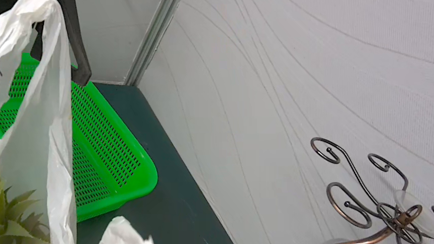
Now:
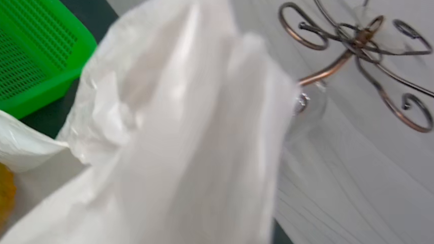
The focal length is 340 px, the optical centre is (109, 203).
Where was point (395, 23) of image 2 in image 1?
out of view
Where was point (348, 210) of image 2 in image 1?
out of view
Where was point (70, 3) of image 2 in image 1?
[135, 132]
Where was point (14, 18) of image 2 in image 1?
[88, 138]
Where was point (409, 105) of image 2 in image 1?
out of view
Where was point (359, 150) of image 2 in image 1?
out of view
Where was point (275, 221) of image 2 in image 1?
out of view
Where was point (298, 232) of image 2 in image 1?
out of view
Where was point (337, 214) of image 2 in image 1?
out of view
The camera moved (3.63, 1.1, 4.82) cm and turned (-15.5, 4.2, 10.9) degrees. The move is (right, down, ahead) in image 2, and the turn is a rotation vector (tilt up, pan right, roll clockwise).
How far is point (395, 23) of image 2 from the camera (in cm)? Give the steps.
Match in image 1: out of view, so can't triangulate
Depth by eye ≈ 45.1 cm
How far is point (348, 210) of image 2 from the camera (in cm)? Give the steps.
Match in image 1: out of view, so can't triangulate
Depth by eye ≈ 57.6 cm
